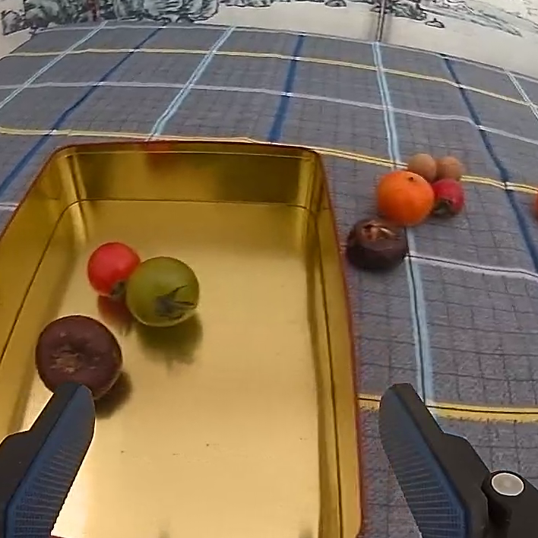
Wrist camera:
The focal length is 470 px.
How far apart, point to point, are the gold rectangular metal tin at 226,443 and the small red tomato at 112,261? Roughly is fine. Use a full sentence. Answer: The estimated distance from the small red tomato at 112,261 to the gold rectangular metal tin at 226,443 is 11 centimeters.
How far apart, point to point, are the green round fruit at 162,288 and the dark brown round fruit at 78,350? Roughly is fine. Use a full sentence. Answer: The estimated distance from the dark brown round fruit at 78,350 to the green round fruit at 162,288 is 5 centimeters.
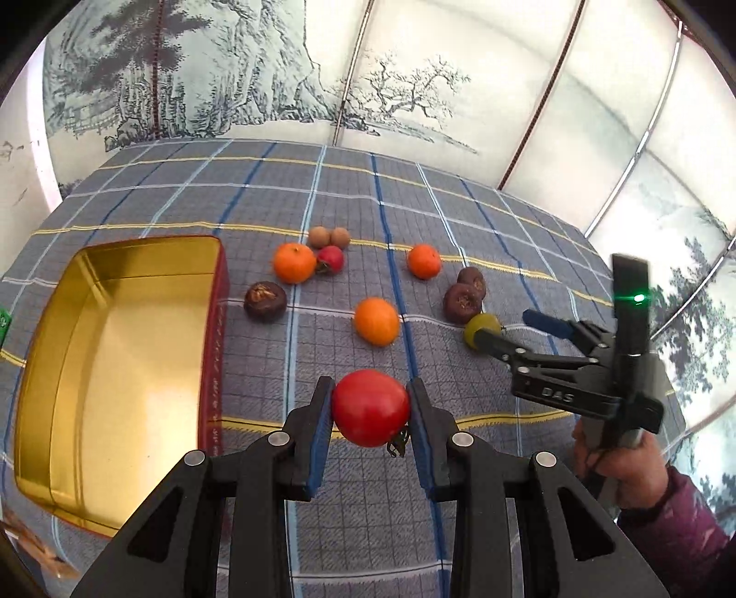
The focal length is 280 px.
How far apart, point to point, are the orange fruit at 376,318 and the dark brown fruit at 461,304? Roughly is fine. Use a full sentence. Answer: The estimated distance from the dark brown fruit at 461,304 to the orange fruit at 376,318 is 10 centimeters.
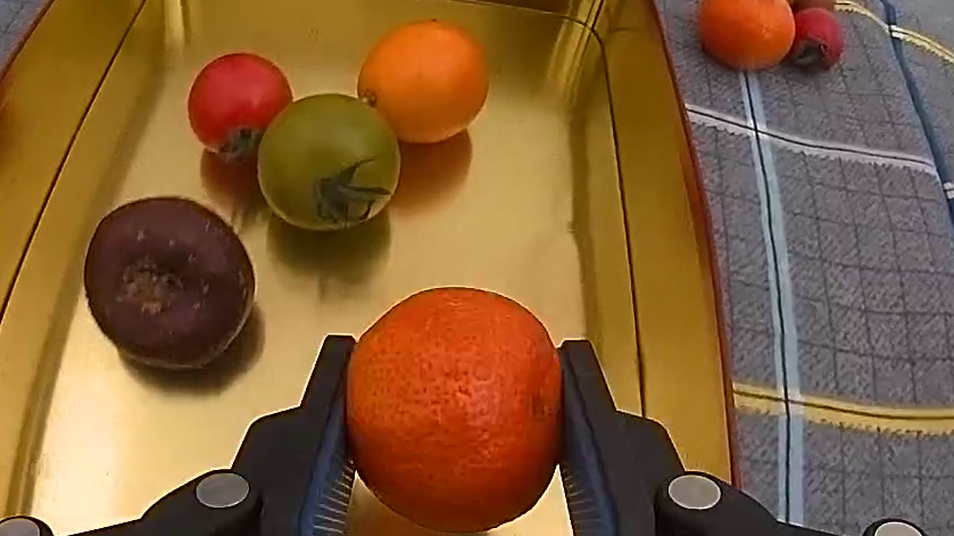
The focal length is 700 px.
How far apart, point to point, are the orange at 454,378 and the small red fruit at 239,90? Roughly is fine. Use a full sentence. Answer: The estimated distance from the small red fruit at 239,90 to the orange at 454,378 is 12 centimeters.
